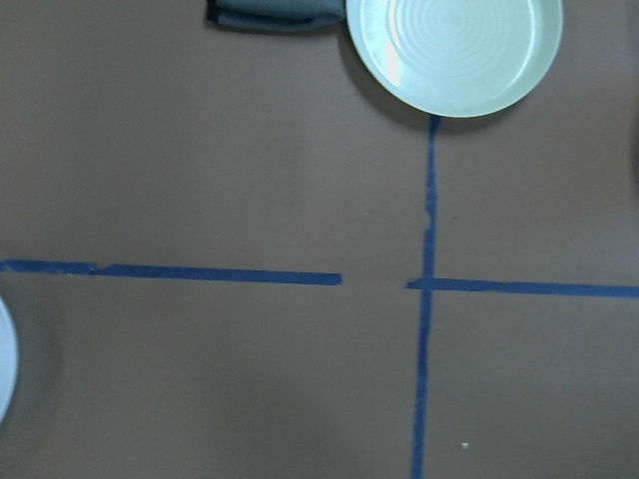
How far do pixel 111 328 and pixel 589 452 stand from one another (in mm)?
401

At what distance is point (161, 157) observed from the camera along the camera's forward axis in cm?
37.4

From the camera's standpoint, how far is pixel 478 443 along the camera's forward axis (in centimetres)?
37.2

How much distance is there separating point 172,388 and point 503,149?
1.100 ft

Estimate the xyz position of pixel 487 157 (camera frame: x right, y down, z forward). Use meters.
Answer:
(0.142, -0.068, 0.390)

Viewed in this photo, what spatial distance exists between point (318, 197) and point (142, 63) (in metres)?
0.182

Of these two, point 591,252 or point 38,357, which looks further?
point 591,252

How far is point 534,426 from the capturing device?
14.80 inches

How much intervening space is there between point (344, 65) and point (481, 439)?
0.328m

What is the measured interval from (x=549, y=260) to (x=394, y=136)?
0.167 m

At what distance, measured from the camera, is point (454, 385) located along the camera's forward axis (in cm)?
37.4

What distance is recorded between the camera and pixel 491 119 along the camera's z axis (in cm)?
39.2

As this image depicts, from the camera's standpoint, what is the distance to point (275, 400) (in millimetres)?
366

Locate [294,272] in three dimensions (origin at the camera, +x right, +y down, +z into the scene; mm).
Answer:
(-21, 29, 373)

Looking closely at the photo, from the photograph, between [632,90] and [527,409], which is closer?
[527,409]

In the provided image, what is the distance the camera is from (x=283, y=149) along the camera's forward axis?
14.94 inches

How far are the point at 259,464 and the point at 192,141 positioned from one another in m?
0.264

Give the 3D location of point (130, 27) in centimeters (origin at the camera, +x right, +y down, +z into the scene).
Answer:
(-15.6, -17.4, 37.9)

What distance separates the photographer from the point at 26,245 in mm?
361

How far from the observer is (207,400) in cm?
36.2

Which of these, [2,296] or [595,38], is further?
[595,38]
